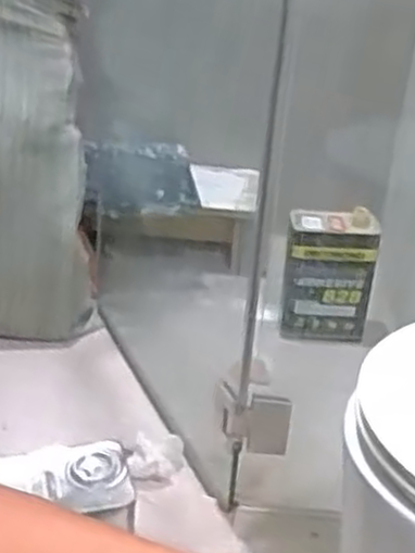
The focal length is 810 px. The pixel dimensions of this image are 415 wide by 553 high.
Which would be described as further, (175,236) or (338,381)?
(175,236)

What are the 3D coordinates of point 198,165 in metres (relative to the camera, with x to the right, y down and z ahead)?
(-0.022, -0.272, 1.990)

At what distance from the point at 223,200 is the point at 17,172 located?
0.622 meters

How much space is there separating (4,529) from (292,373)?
122.1cm

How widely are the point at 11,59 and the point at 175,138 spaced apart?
0.536 metres

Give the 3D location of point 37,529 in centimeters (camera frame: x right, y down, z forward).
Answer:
(-7.4, 11.1, 36.2)

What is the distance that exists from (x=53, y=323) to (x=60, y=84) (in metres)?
0.460

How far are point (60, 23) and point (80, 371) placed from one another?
0.660 metres

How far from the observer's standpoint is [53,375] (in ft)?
4.999

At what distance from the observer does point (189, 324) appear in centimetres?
167.6

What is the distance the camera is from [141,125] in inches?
73.81

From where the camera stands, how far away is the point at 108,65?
71.75 inches

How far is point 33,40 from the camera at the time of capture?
147.3 centimetres

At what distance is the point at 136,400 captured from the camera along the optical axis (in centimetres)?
143.5

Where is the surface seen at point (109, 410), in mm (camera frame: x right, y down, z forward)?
(-169, 229, 1410)

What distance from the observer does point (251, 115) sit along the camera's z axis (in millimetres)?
1920

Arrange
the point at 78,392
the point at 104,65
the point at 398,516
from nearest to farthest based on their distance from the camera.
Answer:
the point at 398,516
the point at 78,392
the point at 104,65

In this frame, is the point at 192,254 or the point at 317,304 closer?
the point at 317,304

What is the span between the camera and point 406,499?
632 millimetres

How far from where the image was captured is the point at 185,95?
1.892 m

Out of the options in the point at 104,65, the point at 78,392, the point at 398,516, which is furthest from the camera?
the point at 104,65

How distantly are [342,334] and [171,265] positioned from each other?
0.499 m

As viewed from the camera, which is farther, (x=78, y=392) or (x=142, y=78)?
(x=142, y=78)
